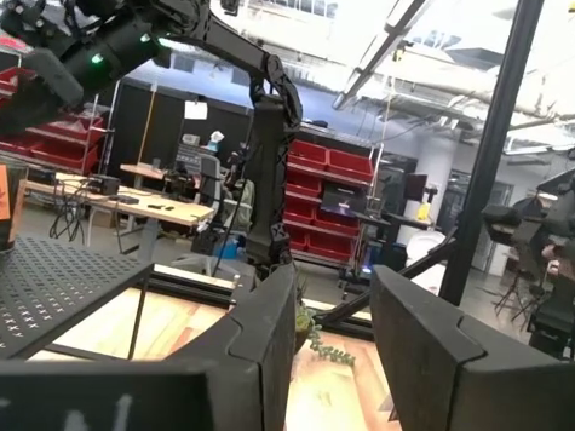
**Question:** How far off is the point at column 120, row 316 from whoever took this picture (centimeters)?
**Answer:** 64.7

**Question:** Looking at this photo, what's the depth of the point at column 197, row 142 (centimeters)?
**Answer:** 428.2

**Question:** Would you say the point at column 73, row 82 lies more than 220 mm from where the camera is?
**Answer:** yes

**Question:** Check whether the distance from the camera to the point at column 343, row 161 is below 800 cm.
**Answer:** yes

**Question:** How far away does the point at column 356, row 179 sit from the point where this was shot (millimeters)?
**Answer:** 4013

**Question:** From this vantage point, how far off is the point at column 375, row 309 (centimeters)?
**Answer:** 9.7

